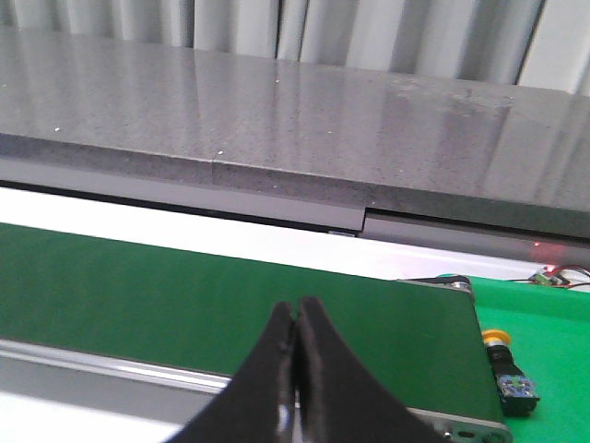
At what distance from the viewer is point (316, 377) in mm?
79

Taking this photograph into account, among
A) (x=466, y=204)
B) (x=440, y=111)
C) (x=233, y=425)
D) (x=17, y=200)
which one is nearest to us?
(x=233, y=425)

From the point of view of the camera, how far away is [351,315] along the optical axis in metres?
0.417

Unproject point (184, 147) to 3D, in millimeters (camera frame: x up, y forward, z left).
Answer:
(92, 641, 162)

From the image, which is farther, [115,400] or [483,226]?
[483,226]

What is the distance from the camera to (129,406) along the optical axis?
40.9cm

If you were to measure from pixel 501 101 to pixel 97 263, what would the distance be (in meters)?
0.802

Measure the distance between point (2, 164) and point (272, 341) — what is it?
0.752 metres

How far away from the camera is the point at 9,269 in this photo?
44.1 cm

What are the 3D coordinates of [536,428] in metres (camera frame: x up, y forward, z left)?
(-0.190, 0.398, -0.209)

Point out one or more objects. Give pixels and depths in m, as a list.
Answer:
- green belt (231,299): 0.427 m
- button (498,347): 0.434 m

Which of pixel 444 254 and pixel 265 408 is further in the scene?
pixel 444 254

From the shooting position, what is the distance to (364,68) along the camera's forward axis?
3.321 feet

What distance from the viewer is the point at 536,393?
397 mm

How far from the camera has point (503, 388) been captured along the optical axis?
0.399 meters

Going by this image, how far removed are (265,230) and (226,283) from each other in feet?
0.669

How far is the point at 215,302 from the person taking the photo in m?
0.422
